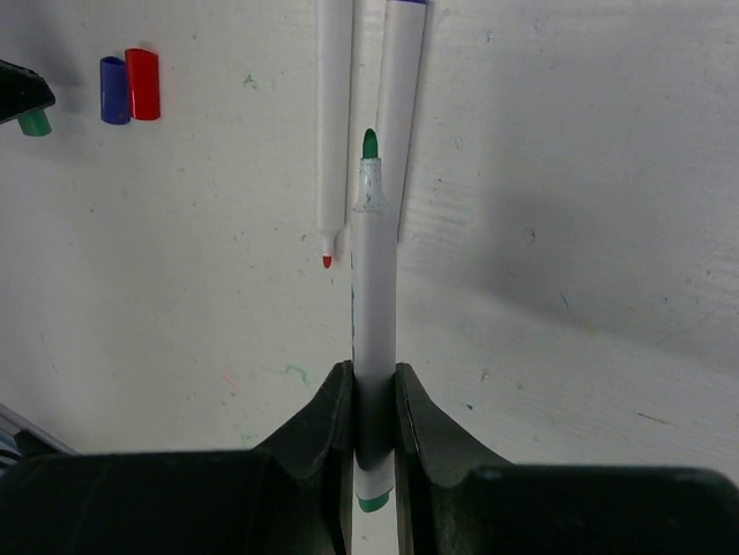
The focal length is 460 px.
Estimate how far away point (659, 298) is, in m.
0.149
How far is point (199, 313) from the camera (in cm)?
27.0
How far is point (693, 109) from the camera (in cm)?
12.6
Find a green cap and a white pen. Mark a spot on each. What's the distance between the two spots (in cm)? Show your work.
Green cap: at (35, 121), depth ≈ 22.6 cm
White pen: at (329, 141), depth ≈ 17.4 cm
Offset across the image ≈ 15.7 cm
Depth offset = 22.6 - 17.4 = 5.2 cm
Distance = √(offset across the image² + depth offset²) = √(15.7² + 5.2²) = 16.5 cm
